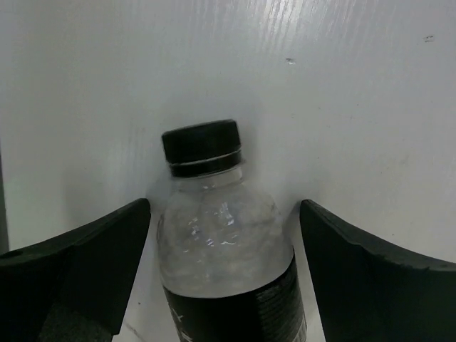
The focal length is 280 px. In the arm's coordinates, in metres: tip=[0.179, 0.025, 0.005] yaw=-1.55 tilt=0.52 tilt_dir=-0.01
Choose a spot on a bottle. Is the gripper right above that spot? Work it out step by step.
Bottle: at (229, 271)
Going straight down, the gripper lands at: (223, 204)
Gap right in the picture ≈ 0.003 m
Gap up in the picture ≈ -0.004 m
Picture right, in the arm's axes = (cos(yaw), sin(yaw)) = (cos(-1.55), sin(-1.55)) = (0.021, -1.000)
Picture up, in the arm's axes = (-sin(yaw), cos(yaw)) = (1.000, 0.021)
Move = gap right × picture right + gap up × picture up = 0.003 × (0.021, -1.000) + (-0.004) × (1.000, 0.021) = (-0.004, -0.003) m
Goal = tip + move = (0.179, 0.025) + (-0.004, -0.003) = (0.175, 0.022) m
Distance to move = √((-0.004)² + (-0.003)²) = 0.005 m
Lined up (within 0.02 m)? 0.005 < 0.02, so yes
